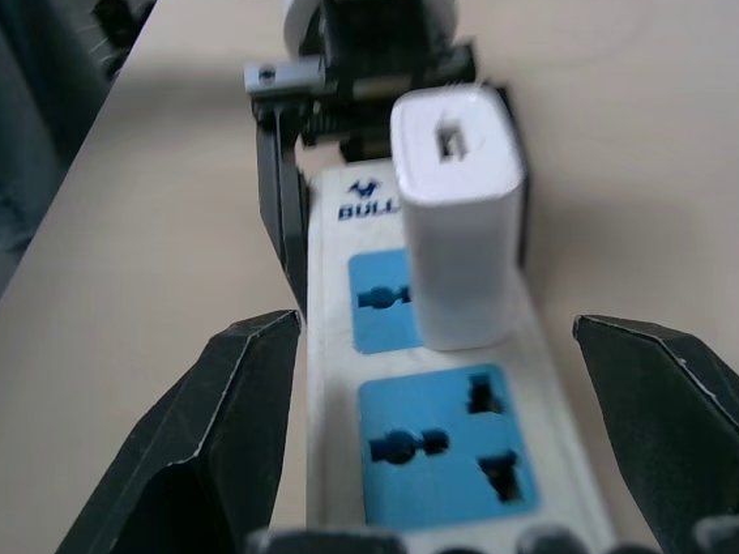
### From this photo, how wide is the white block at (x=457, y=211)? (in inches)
approximately 0.9 in

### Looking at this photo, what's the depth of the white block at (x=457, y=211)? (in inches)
approximately 3.8 in

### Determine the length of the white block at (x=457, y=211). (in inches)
approximately 2.3 in

